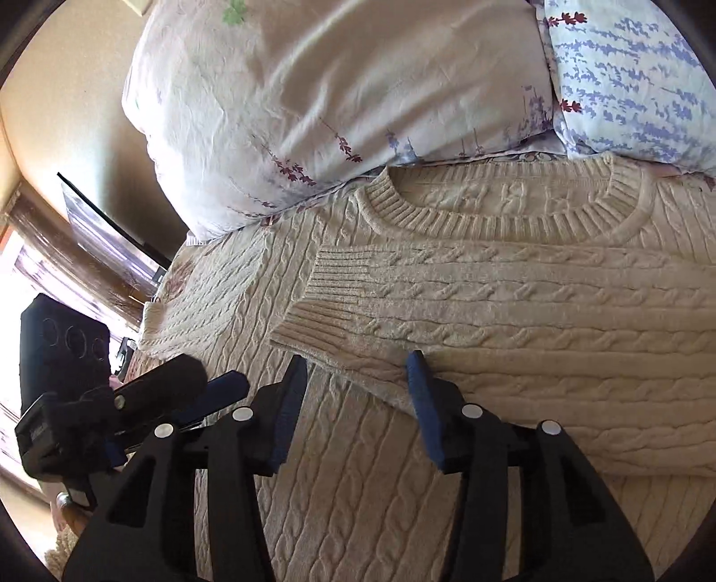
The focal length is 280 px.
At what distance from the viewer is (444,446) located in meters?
0.066

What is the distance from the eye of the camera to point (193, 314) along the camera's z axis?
12.42 inches

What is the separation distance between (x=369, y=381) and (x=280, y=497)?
0.095m

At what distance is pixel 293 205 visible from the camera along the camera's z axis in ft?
0.929

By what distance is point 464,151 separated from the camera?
179mm

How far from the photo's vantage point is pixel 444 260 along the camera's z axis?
0.150 m

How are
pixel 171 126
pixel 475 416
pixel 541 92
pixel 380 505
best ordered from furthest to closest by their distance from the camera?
pixel 171 126, pixel 541 92, pixel 380 505, pixel 475 416

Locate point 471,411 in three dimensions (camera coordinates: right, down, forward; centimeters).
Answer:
(3.5, 3.8, 7.5)

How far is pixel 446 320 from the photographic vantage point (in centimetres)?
13.1

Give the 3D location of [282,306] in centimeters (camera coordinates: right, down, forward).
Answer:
(-5.8, 1.2, 20.8)

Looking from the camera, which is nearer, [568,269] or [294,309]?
[568,269]

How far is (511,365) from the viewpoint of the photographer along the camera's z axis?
103mm

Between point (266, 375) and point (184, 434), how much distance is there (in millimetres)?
116

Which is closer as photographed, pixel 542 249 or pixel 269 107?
pixel 542 249

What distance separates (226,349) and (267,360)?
6.1 centimetres

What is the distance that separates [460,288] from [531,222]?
0.060m

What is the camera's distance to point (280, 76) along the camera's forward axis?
0.142 meters

